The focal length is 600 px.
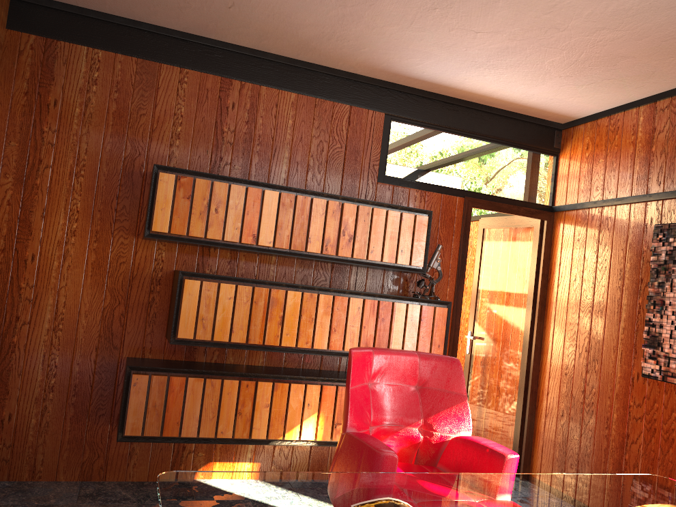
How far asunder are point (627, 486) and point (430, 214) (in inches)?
77.4

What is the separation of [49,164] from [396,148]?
2.09 metres

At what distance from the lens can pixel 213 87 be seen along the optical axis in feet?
11.7

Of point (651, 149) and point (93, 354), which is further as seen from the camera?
point (651, 149)

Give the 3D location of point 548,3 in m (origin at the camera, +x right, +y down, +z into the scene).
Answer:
(0.94, -1.12, 2.69)

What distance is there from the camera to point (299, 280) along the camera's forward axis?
3.74 meters

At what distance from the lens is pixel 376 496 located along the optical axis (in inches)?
68.1

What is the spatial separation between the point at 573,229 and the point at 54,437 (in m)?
3.48

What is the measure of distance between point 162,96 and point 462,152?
2.00m

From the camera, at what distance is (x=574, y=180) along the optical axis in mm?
4214

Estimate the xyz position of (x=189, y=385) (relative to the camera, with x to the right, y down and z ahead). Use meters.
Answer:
(-0.78, 0.70, 3.21)

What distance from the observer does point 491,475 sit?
207cm

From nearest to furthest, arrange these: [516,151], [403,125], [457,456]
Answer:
[457,456], [403,125], [516,151]

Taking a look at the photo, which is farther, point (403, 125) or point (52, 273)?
point (403, 125)

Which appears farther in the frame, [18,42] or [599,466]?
[599,466]

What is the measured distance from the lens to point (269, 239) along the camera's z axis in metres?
3.36

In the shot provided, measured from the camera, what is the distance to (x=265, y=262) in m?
3.67

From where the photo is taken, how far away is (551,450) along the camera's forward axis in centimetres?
409

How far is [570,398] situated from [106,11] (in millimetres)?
3689

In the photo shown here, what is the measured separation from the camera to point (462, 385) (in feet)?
8.93

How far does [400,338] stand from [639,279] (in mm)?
1455

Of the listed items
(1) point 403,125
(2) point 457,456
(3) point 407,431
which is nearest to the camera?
(2) point 457,456

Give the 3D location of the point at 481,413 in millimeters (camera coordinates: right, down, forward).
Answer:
(1118, 1239, 4692)
